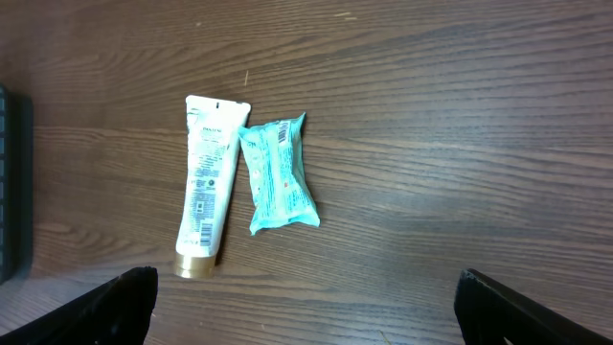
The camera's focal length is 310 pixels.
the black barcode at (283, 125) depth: 35 cm
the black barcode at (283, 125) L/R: left
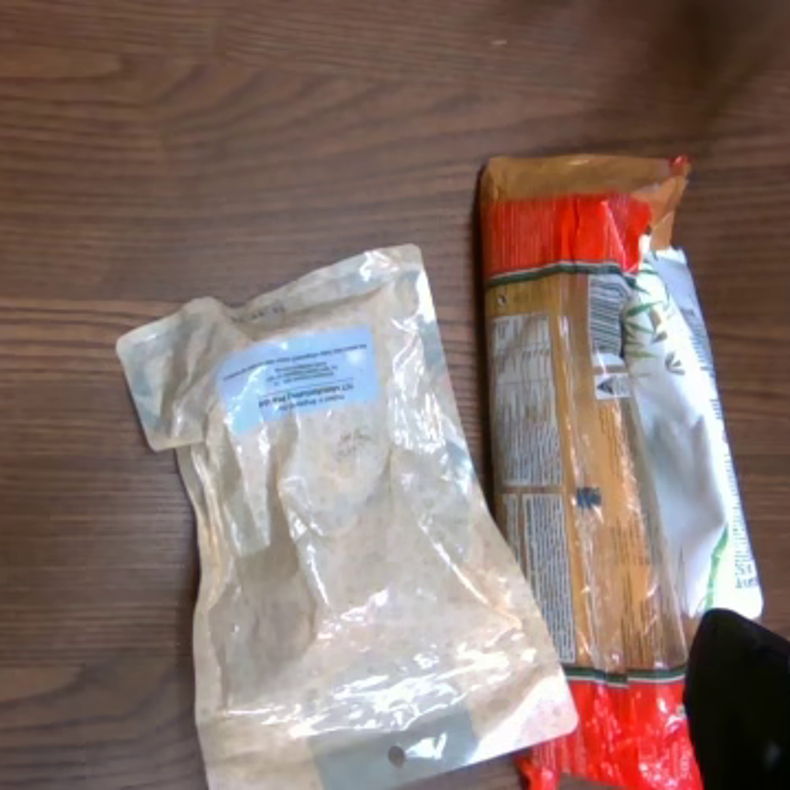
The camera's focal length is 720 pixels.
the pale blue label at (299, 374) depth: 31 cm
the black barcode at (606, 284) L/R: right
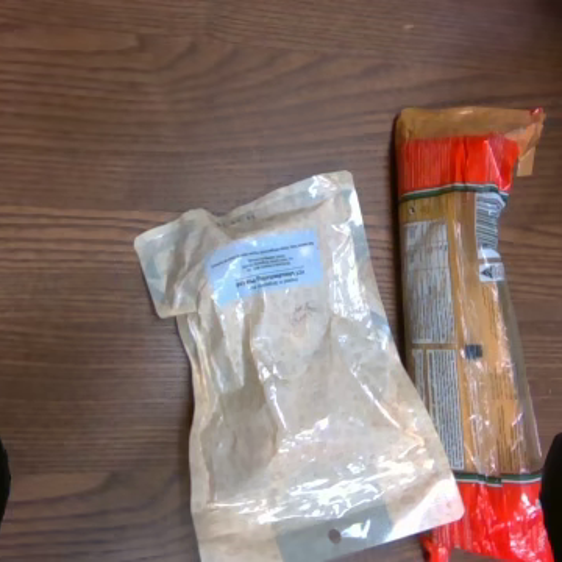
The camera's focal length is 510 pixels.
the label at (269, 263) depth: 31 cm
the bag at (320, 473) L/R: right
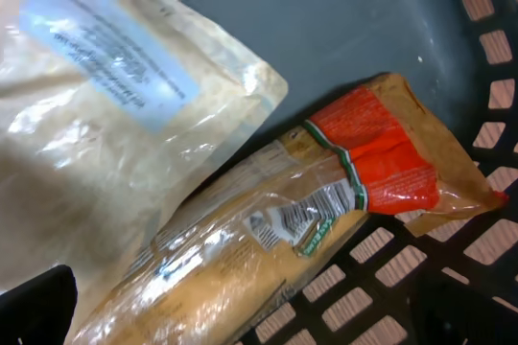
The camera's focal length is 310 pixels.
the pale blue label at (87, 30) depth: 13 cm
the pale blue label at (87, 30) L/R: left
